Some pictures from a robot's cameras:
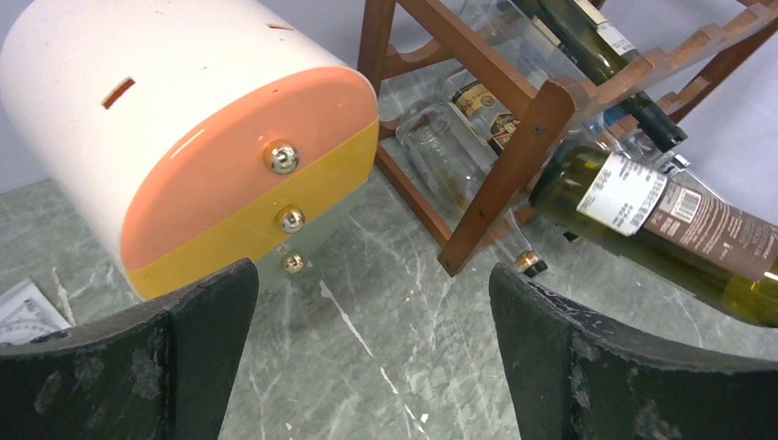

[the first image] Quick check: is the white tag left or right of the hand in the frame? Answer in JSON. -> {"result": "right"}
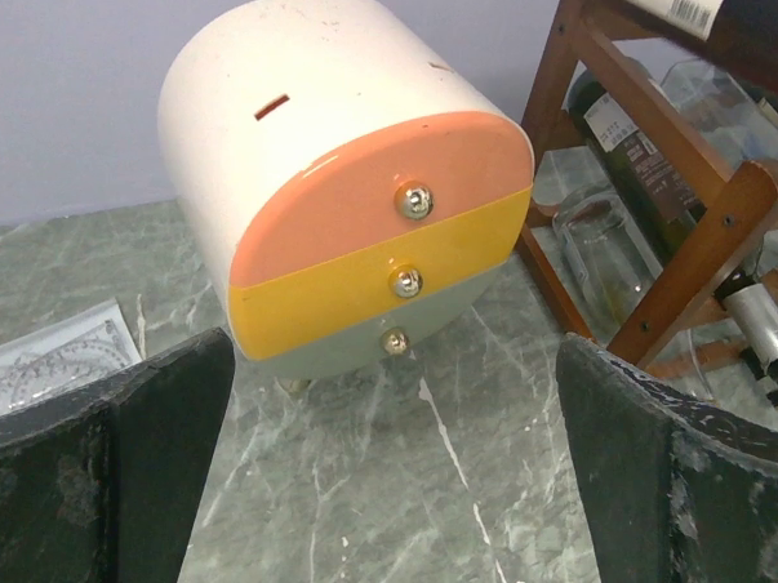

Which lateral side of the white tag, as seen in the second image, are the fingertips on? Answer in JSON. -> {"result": "left"}
